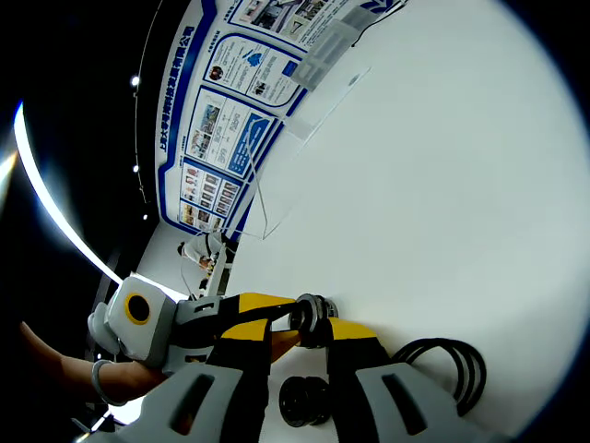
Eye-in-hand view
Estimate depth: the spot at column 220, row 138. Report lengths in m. 2.20 m
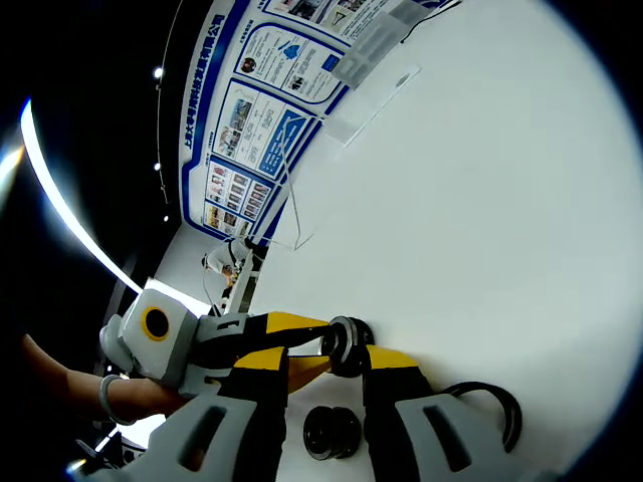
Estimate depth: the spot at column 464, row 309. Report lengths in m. 0.08 m
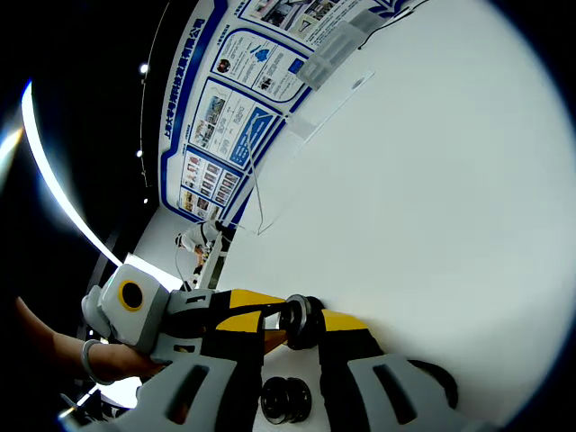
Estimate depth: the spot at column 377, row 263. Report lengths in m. 0.11 m
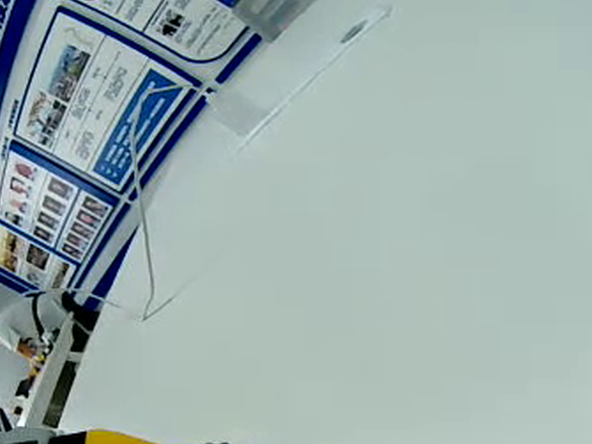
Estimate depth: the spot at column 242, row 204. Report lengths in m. 0.33 m
